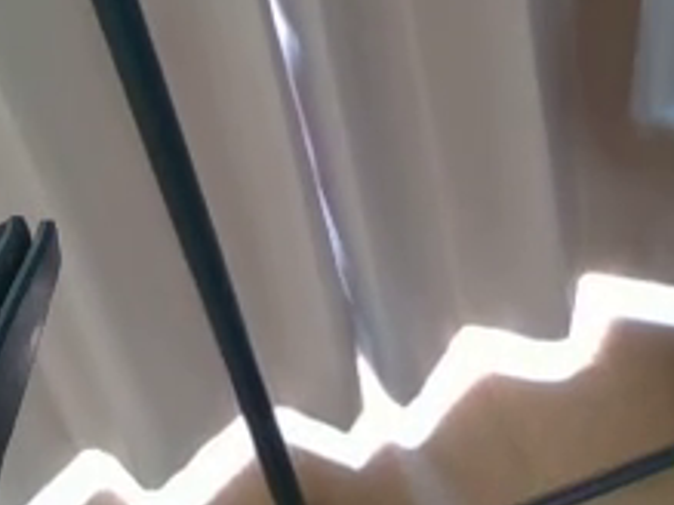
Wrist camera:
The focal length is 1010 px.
[request] At what distance from the camera does the surface at (69, 56) appear? No need to be exact. Spell it out.
[reply] Twenty-nine inches.
[request] What's the depth of the surface at (96, 118) in this frame? No need to be exact. Spell it out.
[reply] Thirty-one inches.
[request] Say whether the surface at (250, 115) is located less than 50 inches from the camera that shot this.
[reply] Yep.
[request] How far is the surface at (370, 266) to the surface at (441, 47)? No need to be exact. Spell it out.
[reply] Nine inches.
[request] What's the camera's distance to the surface at (78, 32)? No need to be exact. Spell it out.
[reply] Twenty-nine inches.
[request] Between the surface at (78, 32) and the surface at (250, 115), what's the distance? No need to be exact. Spell it out.
[reply] Six inches.
